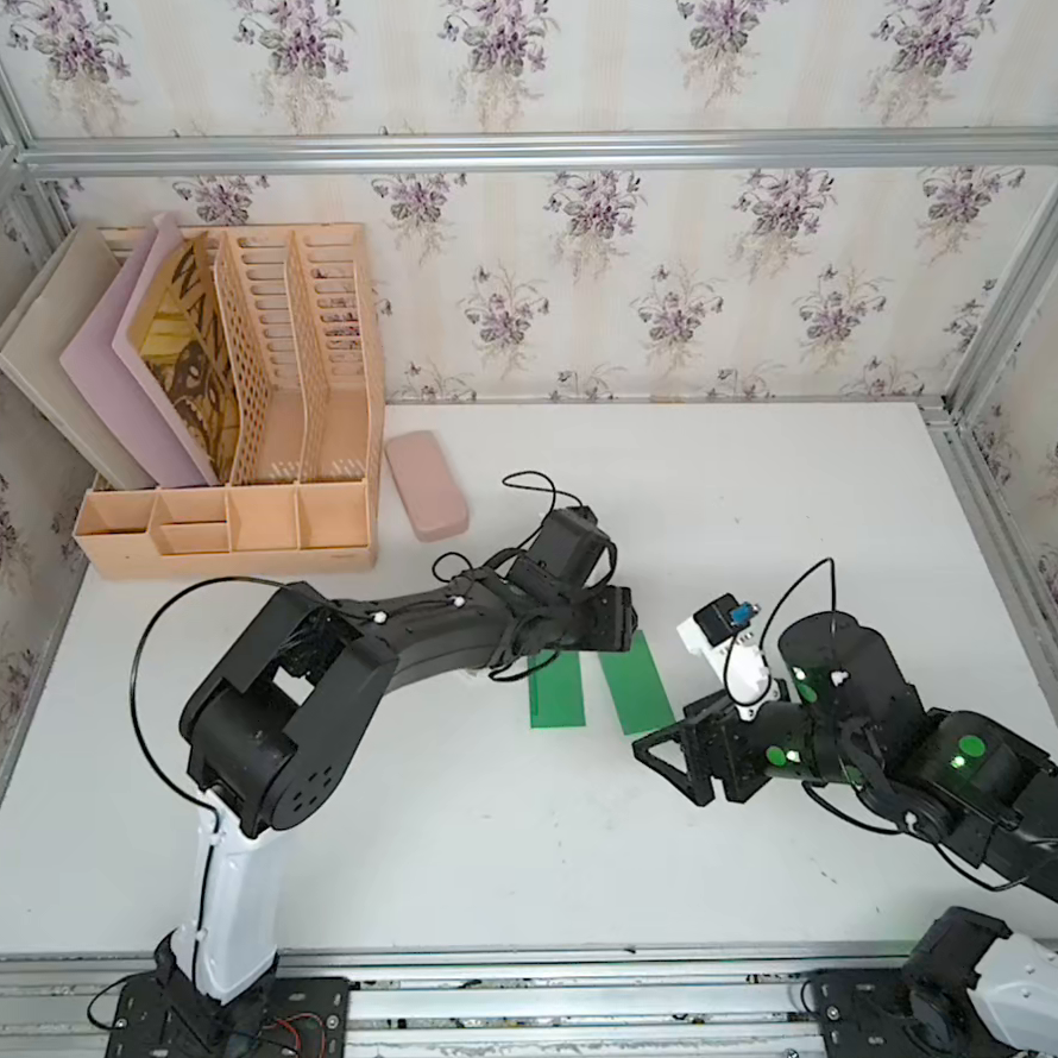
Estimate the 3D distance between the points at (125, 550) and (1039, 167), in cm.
115.6
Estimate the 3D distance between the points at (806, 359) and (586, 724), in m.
0.63
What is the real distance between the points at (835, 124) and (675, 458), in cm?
44.0
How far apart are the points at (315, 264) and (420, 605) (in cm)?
62.4
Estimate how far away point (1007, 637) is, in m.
1.01
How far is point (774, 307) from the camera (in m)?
1.17
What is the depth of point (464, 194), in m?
1.04
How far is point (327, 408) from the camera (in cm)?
122.2
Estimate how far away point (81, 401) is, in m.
0.91
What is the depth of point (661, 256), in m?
1.12
